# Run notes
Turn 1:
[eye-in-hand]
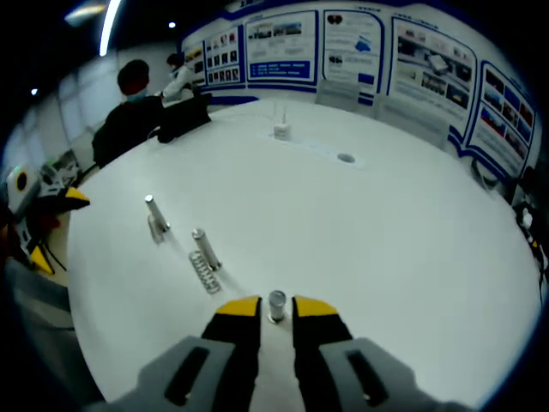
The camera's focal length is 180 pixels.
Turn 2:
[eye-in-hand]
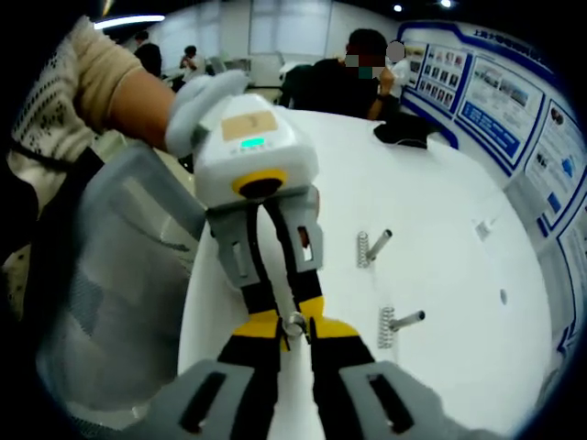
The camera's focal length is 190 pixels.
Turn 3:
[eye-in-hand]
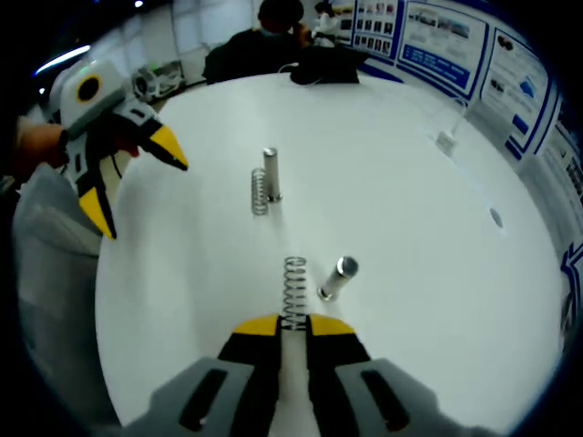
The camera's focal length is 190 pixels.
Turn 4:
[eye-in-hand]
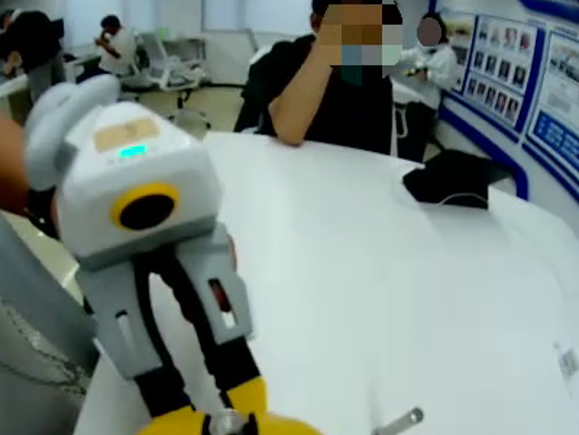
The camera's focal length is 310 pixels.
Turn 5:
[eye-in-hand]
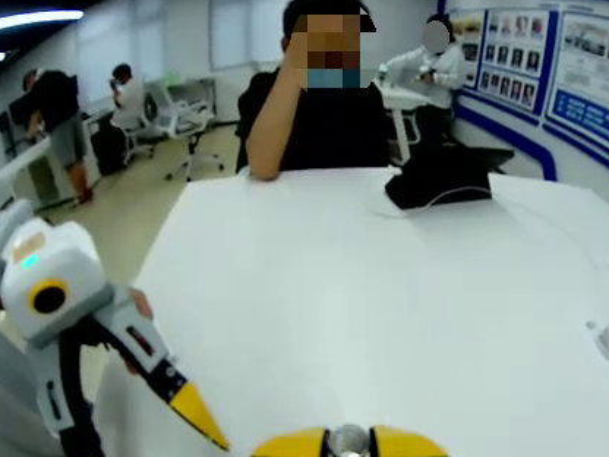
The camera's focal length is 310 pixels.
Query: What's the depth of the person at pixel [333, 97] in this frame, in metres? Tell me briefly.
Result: It's roughly 0.692 meters from the lens.
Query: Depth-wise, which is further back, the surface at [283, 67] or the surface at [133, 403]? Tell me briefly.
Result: The surface at [283, 67].
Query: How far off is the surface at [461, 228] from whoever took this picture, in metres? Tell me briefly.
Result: The surface at [461, 228] sits about 0.442 meters away.
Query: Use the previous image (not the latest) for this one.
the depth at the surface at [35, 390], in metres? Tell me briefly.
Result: Roughly 0.167 meters.
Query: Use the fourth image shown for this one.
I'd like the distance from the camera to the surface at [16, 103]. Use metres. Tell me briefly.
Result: Approximately 2.203 meters.
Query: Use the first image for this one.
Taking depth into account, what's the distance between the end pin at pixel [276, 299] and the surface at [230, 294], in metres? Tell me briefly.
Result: 0.076 meters or so.
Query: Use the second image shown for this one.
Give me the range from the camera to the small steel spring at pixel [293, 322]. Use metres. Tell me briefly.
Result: Maybe 0.119 meters.
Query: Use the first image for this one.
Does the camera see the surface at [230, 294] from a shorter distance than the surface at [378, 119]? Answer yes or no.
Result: yes
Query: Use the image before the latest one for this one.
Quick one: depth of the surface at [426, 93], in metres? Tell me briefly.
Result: The surface at [426, 93] sits about 2.054 meters away.
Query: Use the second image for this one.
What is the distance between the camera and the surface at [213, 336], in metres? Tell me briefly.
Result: I'd say 0.174 meters.
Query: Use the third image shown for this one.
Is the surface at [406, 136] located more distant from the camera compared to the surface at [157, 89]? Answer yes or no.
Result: no
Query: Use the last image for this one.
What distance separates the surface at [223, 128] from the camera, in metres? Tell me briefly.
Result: Approximately 4.370 meters.
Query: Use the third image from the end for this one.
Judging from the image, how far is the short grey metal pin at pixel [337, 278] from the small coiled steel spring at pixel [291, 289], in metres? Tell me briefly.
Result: Approximately 0.055 meters.
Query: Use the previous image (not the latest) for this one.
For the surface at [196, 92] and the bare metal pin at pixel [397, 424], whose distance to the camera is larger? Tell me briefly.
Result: The surface at [196, 92] is farther.
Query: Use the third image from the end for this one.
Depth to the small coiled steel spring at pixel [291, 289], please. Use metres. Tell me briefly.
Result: Around 0.140 meters.
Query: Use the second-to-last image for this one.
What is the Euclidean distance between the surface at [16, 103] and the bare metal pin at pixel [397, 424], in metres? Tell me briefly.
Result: About 3.925 meters, straight-line.
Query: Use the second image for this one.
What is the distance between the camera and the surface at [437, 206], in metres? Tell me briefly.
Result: Close to 0.346 meters.
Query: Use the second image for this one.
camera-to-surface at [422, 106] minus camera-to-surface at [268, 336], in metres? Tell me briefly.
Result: Just about 2.223 meters.
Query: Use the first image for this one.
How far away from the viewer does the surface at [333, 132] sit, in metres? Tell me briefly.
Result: 0.493 meters, roughly.
